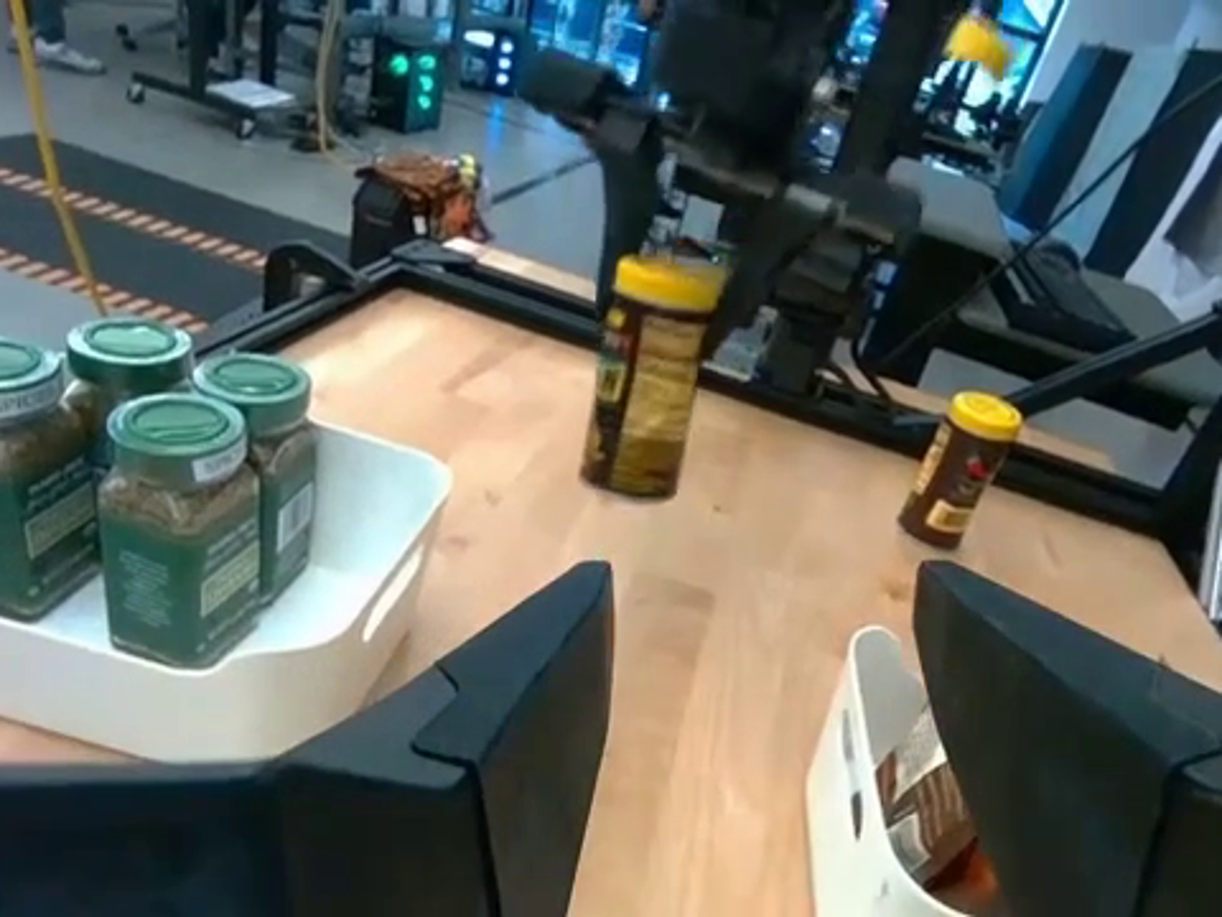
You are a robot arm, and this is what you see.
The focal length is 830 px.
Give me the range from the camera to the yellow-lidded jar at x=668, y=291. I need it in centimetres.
35.0 centimetres.
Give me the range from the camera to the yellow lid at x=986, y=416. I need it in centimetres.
56.0 centimetres.
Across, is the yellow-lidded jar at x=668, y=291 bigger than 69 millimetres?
No.
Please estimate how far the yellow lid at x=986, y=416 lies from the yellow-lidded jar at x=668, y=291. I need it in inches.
11.9 inches.
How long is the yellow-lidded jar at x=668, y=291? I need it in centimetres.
11.0 centimetres.
